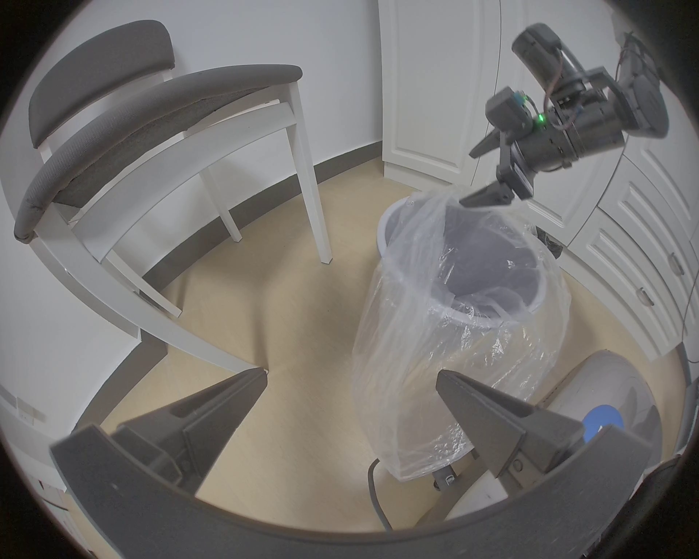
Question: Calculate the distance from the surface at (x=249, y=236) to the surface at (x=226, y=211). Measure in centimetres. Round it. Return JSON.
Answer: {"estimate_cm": 13}

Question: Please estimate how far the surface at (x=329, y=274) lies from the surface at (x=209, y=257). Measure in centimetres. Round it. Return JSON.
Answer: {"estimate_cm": 47}

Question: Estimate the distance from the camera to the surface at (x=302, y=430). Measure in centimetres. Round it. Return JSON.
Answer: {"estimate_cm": 29}

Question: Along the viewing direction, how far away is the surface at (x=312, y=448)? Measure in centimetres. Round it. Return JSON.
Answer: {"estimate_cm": 27}

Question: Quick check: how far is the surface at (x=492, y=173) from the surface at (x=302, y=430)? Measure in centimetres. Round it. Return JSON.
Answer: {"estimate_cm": 86}

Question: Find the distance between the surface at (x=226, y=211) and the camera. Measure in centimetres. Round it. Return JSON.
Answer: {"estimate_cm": 53}

